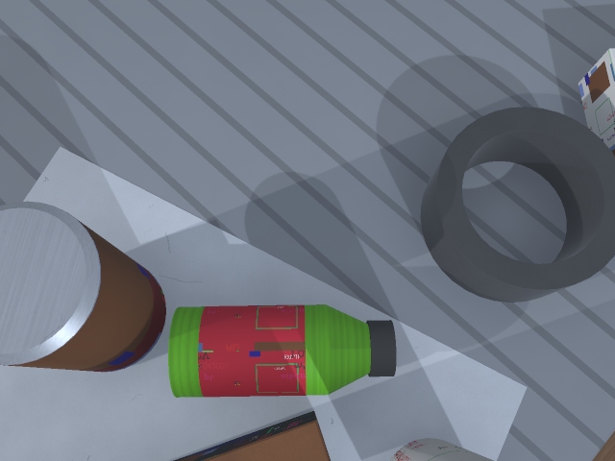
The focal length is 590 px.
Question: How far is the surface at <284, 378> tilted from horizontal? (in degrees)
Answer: About 41 deg.

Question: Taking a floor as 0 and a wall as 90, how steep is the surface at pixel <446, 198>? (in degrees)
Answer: About 0 deg.

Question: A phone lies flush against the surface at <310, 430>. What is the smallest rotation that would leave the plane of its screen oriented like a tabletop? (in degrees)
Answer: About 1 deg.

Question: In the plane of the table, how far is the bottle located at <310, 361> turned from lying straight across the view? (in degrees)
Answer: About 1 deg.

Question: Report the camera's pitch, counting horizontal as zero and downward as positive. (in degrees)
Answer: About 75 deg.

